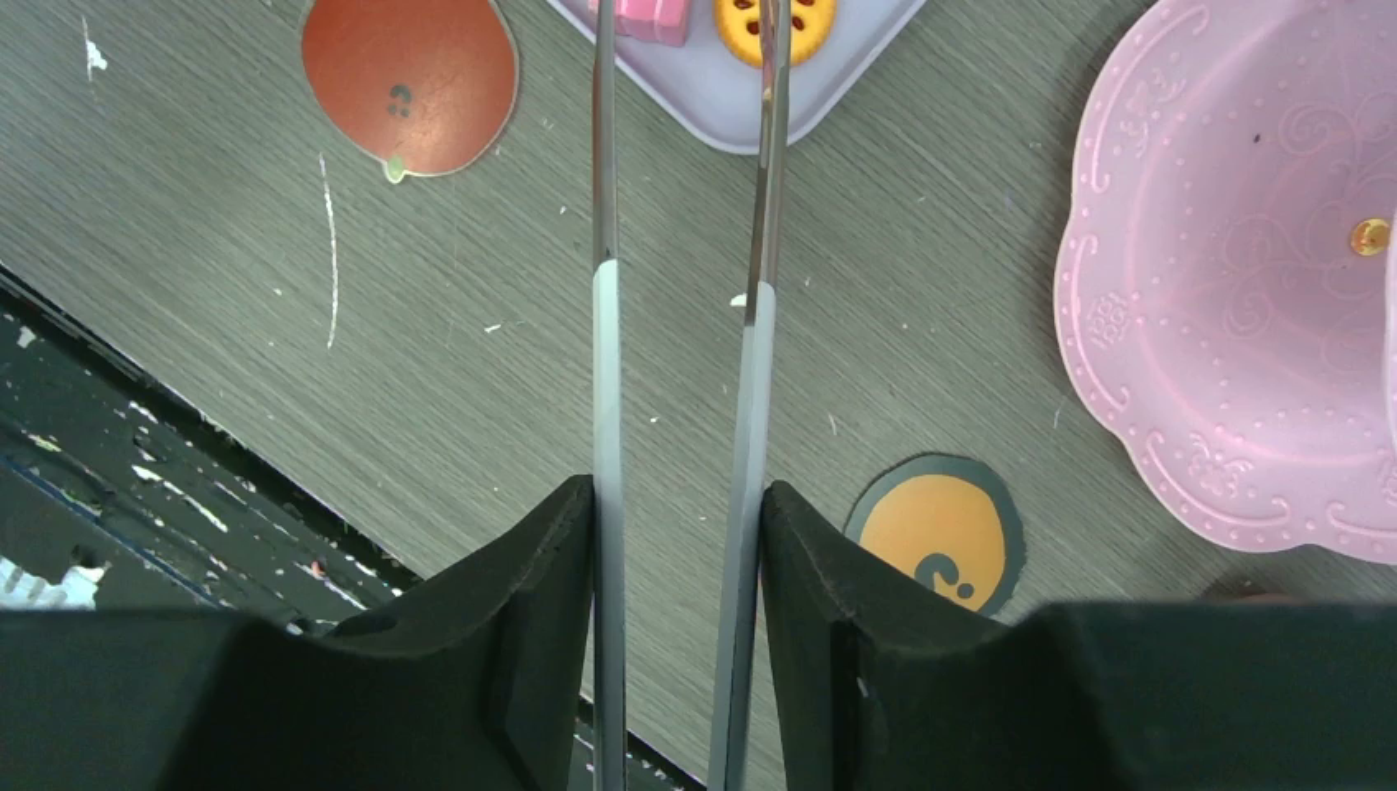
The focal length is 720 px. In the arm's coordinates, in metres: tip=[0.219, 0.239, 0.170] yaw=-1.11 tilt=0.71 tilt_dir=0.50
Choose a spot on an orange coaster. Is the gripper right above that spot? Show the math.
Orange coaster: pixel (409, 58)
Where the gripper would land: (693, 385)
Offset right in the image ~ -0.112 m
Offset up in the image ~ 0.132 m
Image right, in the arm's axes = (cos(yaw), sin(yaw)) = (cos(-1.11), sin(-1.11)) = (0.445, -0.896)
Image up, in the arm's axes = (-sin(yaw), cos(yaw)) = (0.896, 0.445)
Move = offset right * image right + offset up * image up = -0.112 * (0.445, -0.896) + 0.132 * (0.896, 0.445) = (0.068, 0.159) m
Target = tip + move = (0.219, 0.239) + (0.068, 0.159) = (0.287, 0.398) m
Length of the move = sqrt(0.068**2 + 0.159**2) = 0.173 m
Lined up (within 0.02 m)? 0.173 >= 0.02, so no
